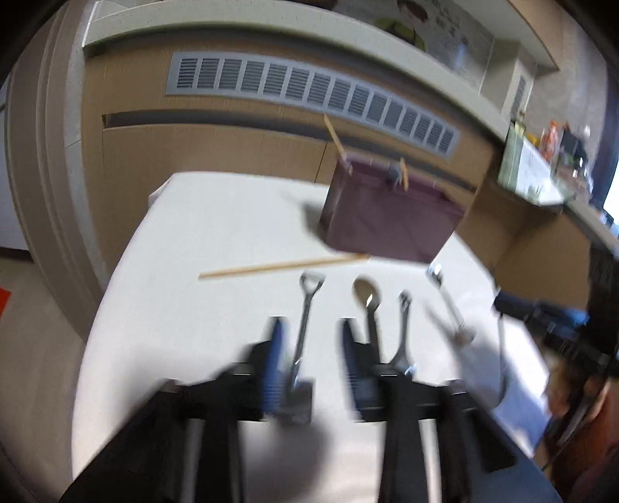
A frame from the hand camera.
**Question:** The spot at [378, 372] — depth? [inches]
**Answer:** In this image, the depth of the spot at [378, 372] is roughly 3.2 inches.

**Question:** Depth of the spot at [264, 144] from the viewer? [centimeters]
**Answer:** The spot at [264, 144] sits 38.0 centimeters from the camera.

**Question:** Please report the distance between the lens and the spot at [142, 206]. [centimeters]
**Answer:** The estimated depth of the spot at [142, 206] from the camera is 39.3 centimeters.

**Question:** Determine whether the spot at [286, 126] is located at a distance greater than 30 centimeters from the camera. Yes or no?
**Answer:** yes

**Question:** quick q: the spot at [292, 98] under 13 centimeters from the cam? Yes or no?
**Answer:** no

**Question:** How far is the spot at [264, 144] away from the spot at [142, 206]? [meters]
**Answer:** From the spot at [264, 144] to the spot at [142, 206] it is 0.279 meters.

